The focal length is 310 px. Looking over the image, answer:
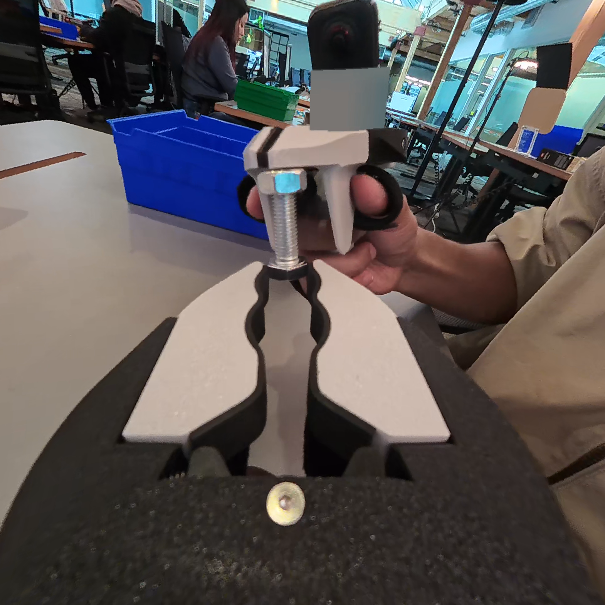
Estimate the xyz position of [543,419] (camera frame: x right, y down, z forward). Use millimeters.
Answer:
(197, 95, 270)

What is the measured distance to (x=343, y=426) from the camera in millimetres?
70

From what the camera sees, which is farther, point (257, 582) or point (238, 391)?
point (238, 391)

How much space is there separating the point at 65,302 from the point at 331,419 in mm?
275

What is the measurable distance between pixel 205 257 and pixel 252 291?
0.276m

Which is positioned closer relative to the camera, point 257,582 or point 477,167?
point 257,582

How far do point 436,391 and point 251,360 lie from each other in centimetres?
4.5

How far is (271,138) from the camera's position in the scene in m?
0.118

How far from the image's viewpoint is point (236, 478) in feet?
0.175

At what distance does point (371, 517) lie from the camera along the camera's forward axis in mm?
50

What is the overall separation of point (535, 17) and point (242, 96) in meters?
6.134

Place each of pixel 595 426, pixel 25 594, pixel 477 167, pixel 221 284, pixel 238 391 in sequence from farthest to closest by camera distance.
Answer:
pixel 477 167
pixel 595 426
pixel 221 284
pixel 238 391
pixel 25 594

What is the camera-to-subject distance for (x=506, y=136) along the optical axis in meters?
3.434

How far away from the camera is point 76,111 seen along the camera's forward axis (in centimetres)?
323.7

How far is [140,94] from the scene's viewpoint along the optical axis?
10.479ft

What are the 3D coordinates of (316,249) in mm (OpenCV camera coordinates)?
(9, -36, 203)

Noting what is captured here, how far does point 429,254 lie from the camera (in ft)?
0.940

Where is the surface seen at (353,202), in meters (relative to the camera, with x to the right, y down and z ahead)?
(0.026, -0.052, 0.159)

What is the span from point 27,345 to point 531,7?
7.642 m

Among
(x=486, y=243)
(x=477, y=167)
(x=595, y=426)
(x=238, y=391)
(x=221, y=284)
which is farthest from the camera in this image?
(x=477, y=167)

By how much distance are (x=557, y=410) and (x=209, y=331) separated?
0.297 metres

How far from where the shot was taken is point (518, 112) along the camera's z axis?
430.1 cm

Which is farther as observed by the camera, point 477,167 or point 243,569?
point 477,167
